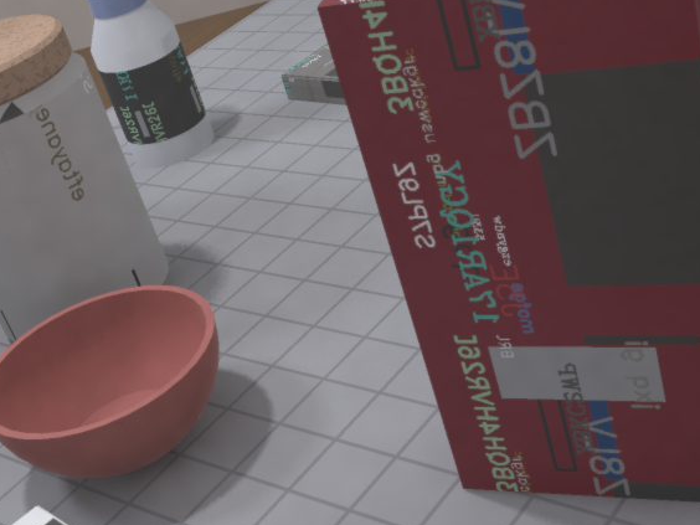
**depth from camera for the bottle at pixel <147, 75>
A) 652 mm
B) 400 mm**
A)

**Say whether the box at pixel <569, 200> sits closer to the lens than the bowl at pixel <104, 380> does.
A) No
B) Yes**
B)

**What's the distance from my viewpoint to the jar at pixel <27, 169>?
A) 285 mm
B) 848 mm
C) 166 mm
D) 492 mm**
D)

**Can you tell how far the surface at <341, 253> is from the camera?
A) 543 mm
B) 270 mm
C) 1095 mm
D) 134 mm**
A)

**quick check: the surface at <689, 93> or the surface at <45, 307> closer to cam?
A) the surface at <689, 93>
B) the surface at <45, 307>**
A)

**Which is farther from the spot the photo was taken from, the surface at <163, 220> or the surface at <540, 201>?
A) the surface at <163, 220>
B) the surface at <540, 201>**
A)

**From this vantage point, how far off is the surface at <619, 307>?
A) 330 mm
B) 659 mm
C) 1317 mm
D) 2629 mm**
A)

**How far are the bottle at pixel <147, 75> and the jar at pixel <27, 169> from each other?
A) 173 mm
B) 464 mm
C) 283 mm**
A)

